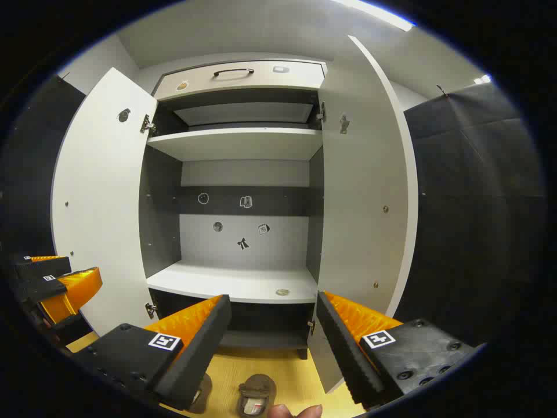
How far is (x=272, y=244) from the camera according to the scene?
2.263ft

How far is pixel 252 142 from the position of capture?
1.577 feet

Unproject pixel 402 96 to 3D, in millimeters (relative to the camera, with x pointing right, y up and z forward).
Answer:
(1001, 1025, 961)

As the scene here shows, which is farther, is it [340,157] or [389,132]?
[340,157]

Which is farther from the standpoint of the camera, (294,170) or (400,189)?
(294,170)

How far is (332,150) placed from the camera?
347mm

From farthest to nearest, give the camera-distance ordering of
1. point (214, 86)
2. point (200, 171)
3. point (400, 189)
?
point (200, 171) > point (214, 86) > point (400, 189)

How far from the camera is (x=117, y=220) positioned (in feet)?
0.930

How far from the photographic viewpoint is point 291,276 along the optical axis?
556mm

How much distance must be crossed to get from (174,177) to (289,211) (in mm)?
455

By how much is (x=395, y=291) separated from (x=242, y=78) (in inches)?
22.70

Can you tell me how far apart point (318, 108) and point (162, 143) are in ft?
1.470

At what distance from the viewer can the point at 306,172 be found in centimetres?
69.3

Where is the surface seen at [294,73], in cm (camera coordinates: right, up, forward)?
(5.0, 42.6, 38.3)

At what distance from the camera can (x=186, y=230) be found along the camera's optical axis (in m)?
0.667

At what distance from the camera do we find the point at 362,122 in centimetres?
21.5

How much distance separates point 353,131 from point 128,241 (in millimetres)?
515

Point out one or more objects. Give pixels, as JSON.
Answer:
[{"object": "pale wooden floor", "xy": [275, 363]}]
